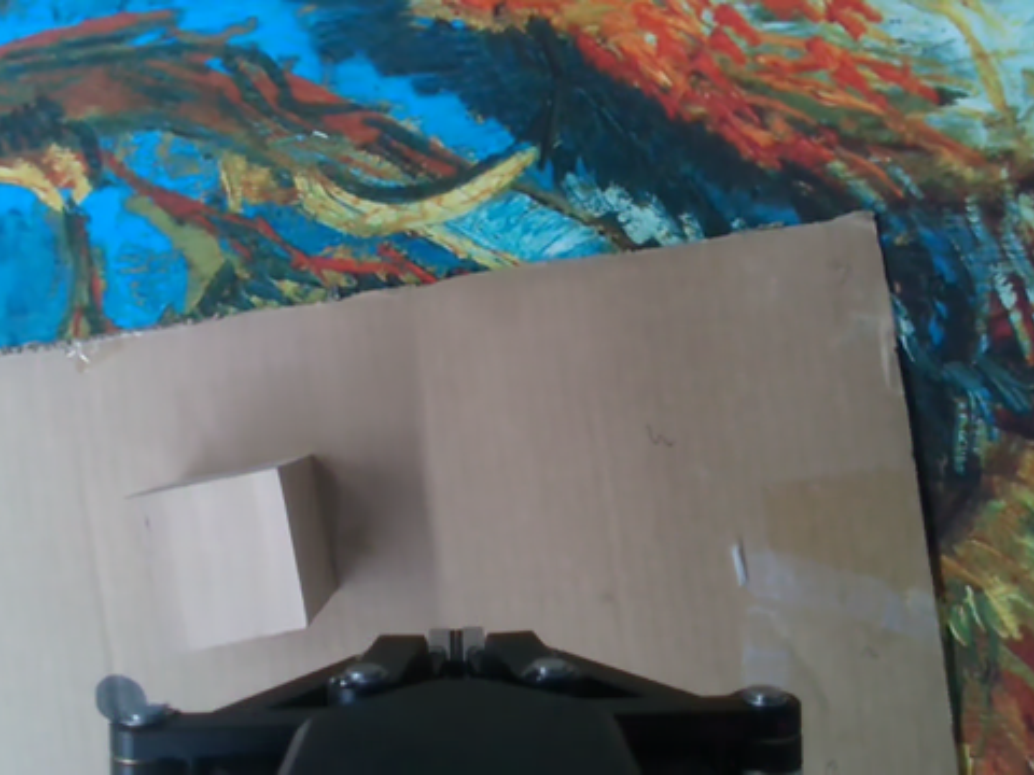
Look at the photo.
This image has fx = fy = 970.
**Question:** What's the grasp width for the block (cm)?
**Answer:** 6.7

